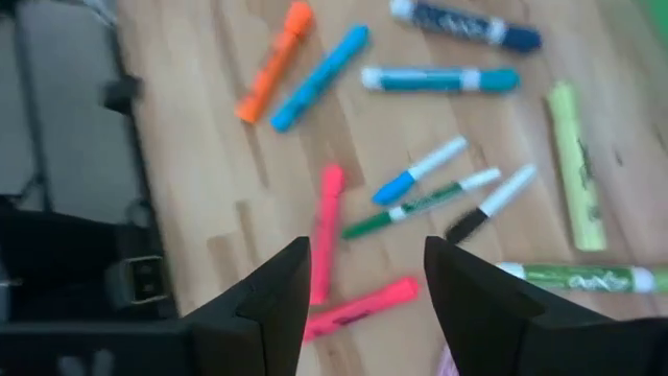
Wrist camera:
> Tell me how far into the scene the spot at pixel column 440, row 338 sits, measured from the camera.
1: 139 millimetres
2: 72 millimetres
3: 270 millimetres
3: 270 millimetres
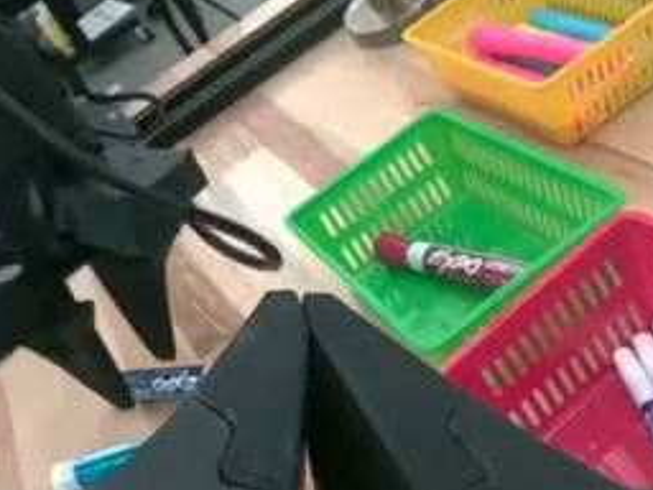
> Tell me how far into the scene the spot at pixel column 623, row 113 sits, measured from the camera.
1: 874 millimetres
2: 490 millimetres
2: 490 millimetres
